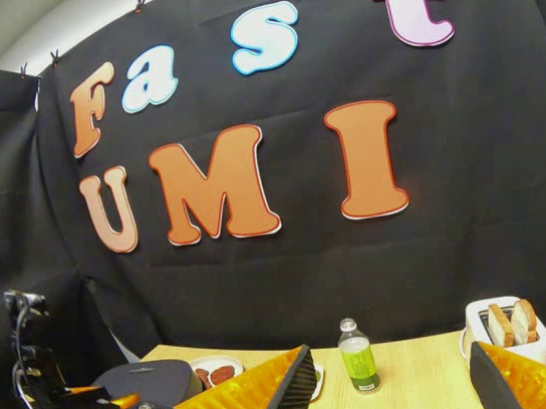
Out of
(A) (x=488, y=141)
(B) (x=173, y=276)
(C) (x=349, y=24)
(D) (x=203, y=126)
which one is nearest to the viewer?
(A) (x=488, y=141)

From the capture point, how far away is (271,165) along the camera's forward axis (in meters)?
0.803

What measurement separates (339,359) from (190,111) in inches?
33.28

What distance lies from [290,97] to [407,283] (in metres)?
0.616

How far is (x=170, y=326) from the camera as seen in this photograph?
1.078 m

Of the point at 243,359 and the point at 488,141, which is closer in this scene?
the point at 488,141

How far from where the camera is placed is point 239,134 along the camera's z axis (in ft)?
2.663

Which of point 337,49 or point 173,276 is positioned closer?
point 337,49

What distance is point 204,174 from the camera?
86.2cm

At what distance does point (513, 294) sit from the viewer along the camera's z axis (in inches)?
25.70

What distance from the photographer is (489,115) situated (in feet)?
1.996

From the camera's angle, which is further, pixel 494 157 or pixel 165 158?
pixel 165 158

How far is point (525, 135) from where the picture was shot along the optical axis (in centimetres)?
58.1

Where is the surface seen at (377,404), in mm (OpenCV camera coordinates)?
(169, 460, 506)

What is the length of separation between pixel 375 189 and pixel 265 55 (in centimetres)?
49.5

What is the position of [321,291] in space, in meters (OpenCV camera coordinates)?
(0.121, 0.263, 0.826)

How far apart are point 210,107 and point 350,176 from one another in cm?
43.7

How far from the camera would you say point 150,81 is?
0.895 metres

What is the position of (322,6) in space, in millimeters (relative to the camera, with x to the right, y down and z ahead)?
(79, -597, 703)

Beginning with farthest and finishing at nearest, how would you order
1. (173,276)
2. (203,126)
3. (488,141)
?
(173,276) → (203,126) → (488,141)

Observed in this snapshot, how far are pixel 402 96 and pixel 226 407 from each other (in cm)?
76.6

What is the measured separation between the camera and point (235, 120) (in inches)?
32.18

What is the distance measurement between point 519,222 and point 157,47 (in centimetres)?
121.3
